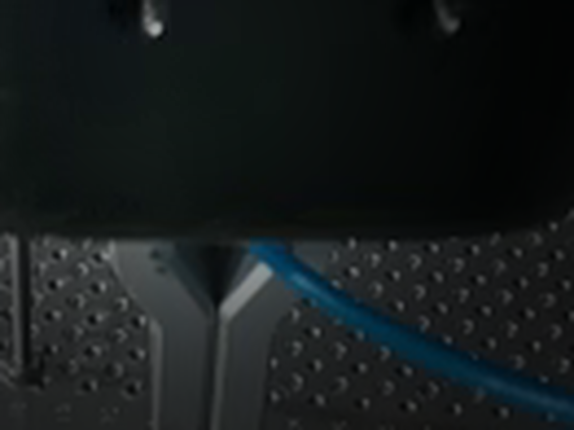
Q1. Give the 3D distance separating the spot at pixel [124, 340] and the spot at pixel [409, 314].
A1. 0.135 metres.

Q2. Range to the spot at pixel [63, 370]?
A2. 0.585 metres.

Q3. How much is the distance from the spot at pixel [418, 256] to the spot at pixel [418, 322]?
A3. 0.043 metres.

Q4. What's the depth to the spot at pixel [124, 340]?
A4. 0.601 metres.

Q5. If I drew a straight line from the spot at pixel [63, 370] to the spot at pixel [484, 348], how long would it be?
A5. 0.192 metres.

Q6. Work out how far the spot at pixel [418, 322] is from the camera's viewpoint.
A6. 0.632 metres.

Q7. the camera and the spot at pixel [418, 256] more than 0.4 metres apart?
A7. Yep.

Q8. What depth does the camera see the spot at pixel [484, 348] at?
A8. 0.621 metres.

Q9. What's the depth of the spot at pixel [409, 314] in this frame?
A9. 0.635 metres.

